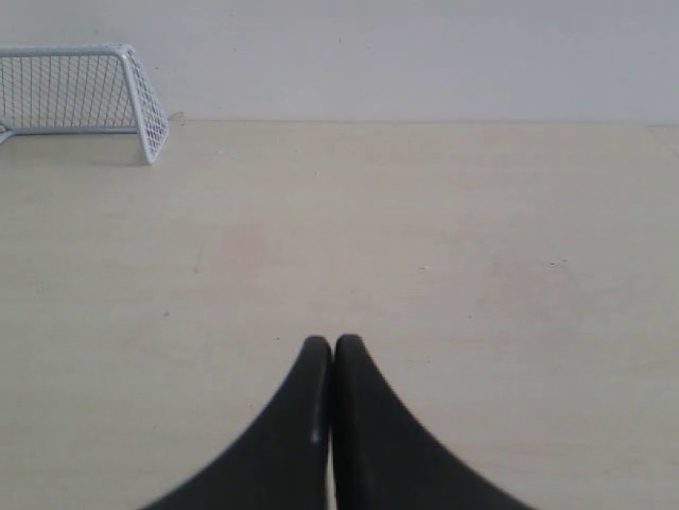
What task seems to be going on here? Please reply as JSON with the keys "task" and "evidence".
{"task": "unclear", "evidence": "The gripper is holding nothing visible, and the surface ahead is mostly empty apart from a small netted frame at the upper left."}
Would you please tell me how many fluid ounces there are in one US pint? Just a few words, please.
16 US fluid ounces
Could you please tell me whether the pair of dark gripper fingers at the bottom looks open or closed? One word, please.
Closed
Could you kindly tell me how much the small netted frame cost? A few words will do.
Sorry, the photo can't show its price.
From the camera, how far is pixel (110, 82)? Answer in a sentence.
From the viewpoint of this photo, pixel (110, 82) is 624 millimeters away.
